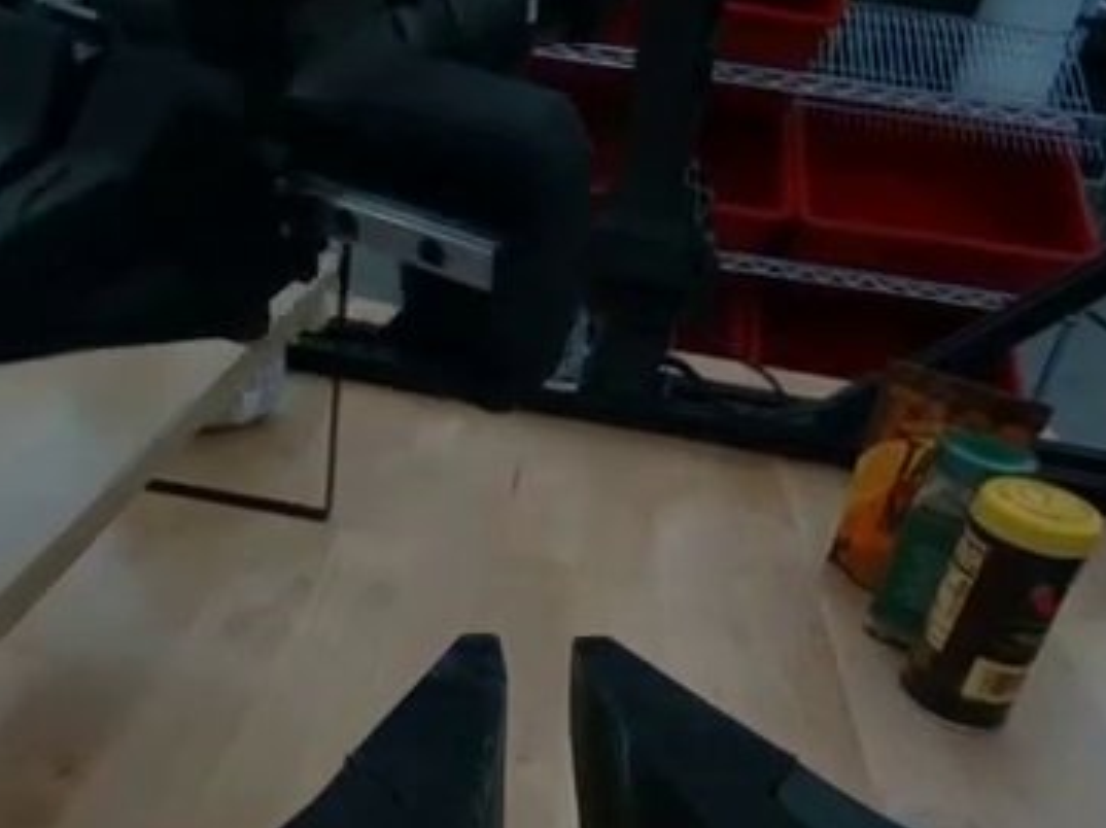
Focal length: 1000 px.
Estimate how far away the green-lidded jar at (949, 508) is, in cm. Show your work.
Actual span ≈ 11.5 cm
Edge pixels: (866, 625), (999, 440)
Span in the image = √((999 − 866)² + (625 − 440)²) = 228 px
Depth = focal length × actual span / span in the image = 1000 × 11.5 / 228 = 50.4 cm
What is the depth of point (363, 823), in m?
0.065
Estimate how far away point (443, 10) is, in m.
0.246
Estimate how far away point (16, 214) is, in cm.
18.2
